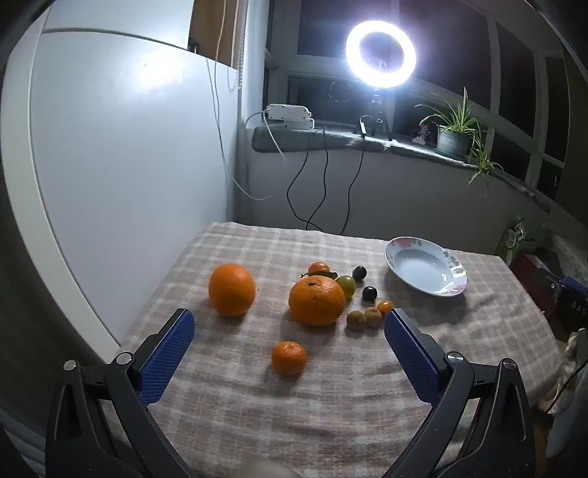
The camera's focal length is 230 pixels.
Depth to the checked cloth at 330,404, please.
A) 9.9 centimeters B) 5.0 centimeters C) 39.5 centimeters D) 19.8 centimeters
D) 19.8 centimeters
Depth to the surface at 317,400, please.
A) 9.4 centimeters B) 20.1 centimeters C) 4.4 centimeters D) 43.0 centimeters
B) 20.1 centimeters
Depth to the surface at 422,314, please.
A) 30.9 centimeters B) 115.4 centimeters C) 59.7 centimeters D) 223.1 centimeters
A) 30.9 centimeters
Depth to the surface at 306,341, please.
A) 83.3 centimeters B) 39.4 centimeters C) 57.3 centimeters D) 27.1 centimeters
D) 27.1 centimeters
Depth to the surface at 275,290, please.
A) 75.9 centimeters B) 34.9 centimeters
B) 34.9 centimeters
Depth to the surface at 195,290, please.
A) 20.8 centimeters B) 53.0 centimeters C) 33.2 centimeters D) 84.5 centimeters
C) 33.2 centimeters
